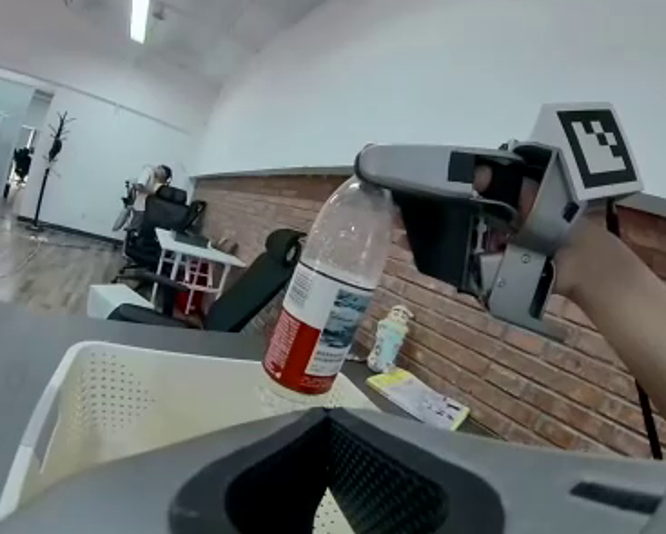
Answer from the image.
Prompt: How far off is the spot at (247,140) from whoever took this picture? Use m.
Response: 2.18 meters or so.

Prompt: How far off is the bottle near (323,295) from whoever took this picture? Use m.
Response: 0.19 meters or so.

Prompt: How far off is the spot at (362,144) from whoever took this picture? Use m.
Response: 1.10 meters or so.

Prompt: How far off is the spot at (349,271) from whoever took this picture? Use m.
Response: 0.19 meters or so.

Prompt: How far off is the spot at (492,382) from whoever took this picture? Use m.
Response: 0.69 meters or so.

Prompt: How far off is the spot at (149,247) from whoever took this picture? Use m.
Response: 2.47 meters or so.

